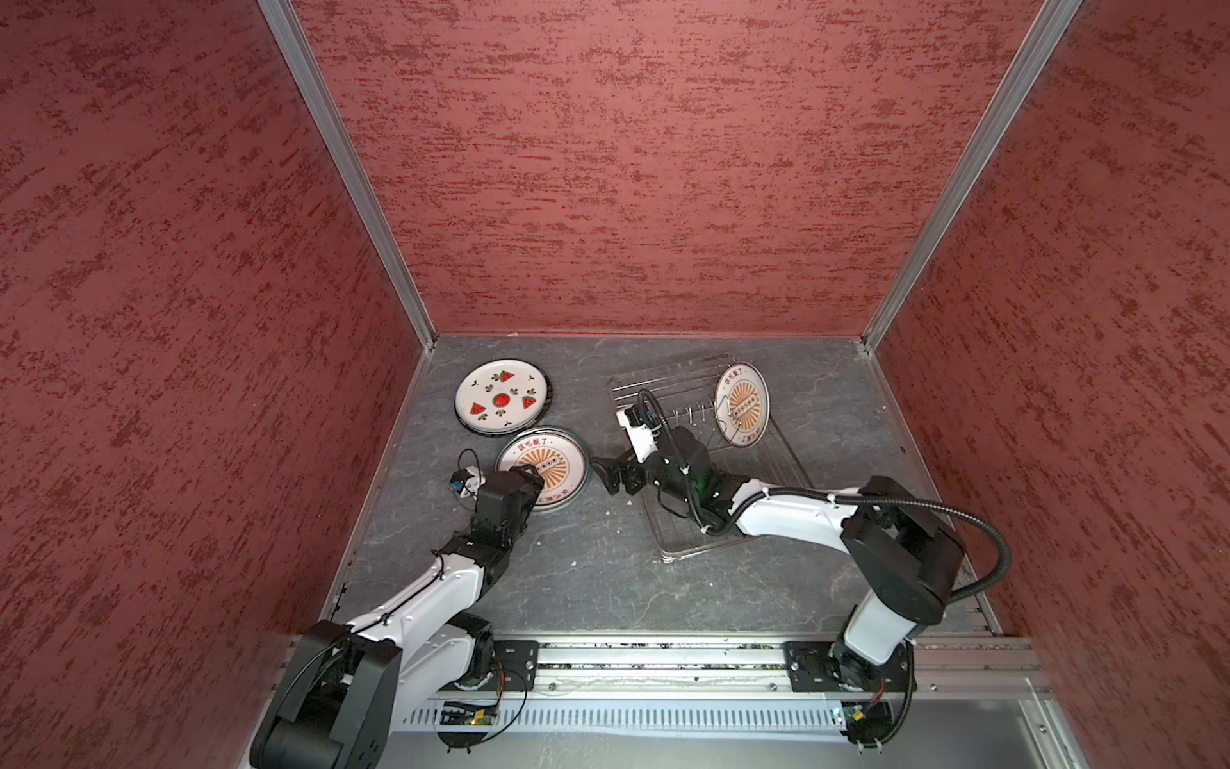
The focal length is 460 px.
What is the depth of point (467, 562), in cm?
60.8
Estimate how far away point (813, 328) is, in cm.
127.5
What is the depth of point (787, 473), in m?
0.912
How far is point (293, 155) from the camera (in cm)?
78.3
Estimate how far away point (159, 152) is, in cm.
55.3
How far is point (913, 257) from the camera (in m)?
1.071
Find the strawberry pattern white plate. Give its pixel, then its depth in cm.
(496, 395), 107.9 cm
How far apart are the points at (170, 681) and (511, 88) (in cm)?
97.8
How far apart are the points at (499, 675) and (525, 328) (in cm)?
81.6
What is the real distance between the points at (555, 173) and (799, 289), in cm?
65.1
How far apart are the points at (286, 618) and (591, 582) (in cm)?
49.7
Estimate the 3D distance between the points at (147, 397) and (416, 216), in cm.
61.5
